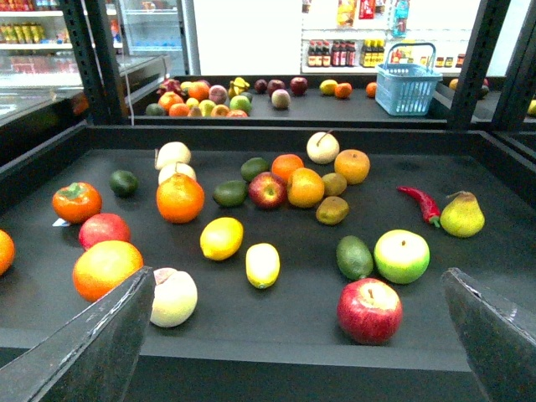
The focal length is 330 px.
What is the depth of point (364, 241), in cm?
65.0
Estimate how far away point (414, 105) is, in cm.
138.4
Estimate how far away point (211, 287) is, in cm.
54.5
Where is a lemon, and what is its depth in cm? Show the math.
Location: (222, 239)
Edges: (199, 239), (243, 239)
Size in the image = 243 - 199 = 44 px
True size ~ 7.7 cm
Depth = focal length * true size / size in the image = 330 * 7.7 / 44 = 57.8 cm
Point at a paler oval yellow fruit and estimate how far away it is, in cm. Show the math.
Location: (261, 265)
Edges: (262, 243), (262, 289)
Size in the image = 289 - 243 = 46 px
True size ~ 7.8 cm
Depth = focal length * true size / size in the image = 330 * 7.8 / 46 = 56.0 cm
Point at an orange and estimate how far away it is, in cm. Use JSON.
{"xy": [180, 198], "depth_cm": 67.0}
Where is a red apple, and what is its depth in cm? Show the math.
Location: (368, 311)
Edges: (337, 311), (402, 311)
Size in the image = 402 - 337 = 65 px
True size ~ 8.3 cm
Depth = focal length * true size / size in the image = 330 * 8.3 / 65 = 42.1 cm
